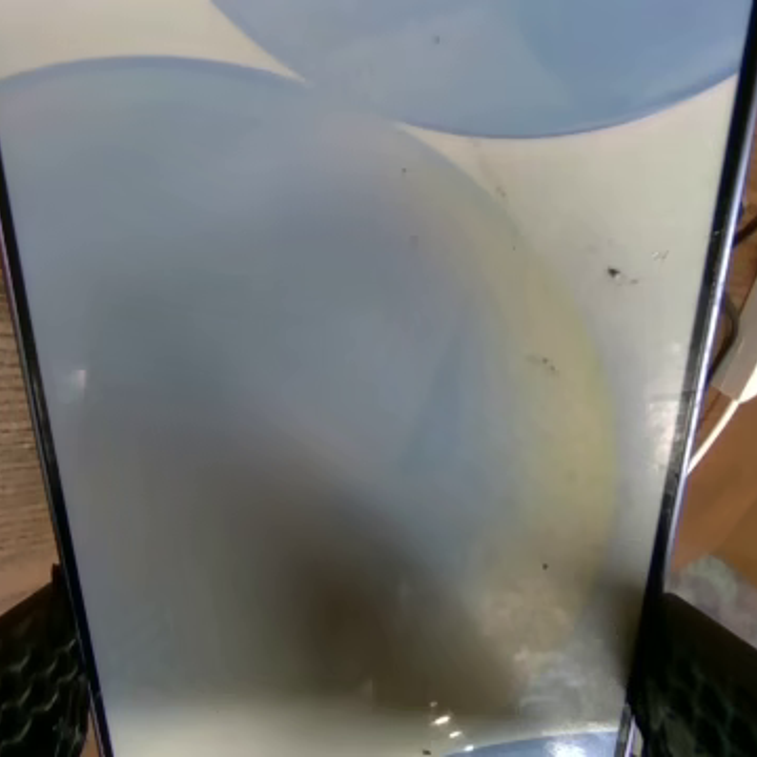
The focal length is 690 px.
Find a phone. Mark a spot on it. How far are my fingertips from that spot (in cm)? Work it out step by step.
Where the fingertips would meet: pixel (367, 621), depth ~ 9.5 cm
Phone: pixel (364, 209), depth ~ 6.8 cm
Forward = object depth - fingertip depth = 6.8 - 9.5 = -2.7 cm
Right of the fingertips ~ 0.0 cm
Down from the fingertips ~ -5.1 cm
Total distance = sqrt(forward**2 + right**2 + down**2) = sqrt((-2.7)**2 + 0.0**2 + (-5.1)**2) = 5.8 cm
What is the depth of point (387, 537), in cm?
8.2
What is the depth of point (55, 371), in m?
0.074
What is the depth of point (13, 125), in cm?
6.5
